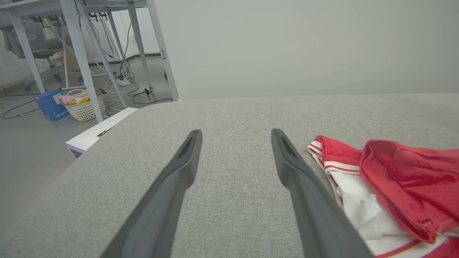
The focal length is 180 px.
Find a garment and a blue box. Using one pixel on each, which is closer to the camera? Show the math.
Garment: at (399, 173), depth ~ 19.3 cm
Blue box: at (55, 111), depth ~ 128.5 cm
Comparison: 19.3 < 128.5
Closer to the camera: garment
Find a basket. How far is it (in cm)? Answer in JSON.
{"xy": [80, 110], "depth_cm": 120.4}
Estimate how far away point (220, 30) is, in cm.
60.7
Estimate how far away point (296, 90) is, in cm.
68.2
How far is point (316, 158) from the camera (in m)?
0.254
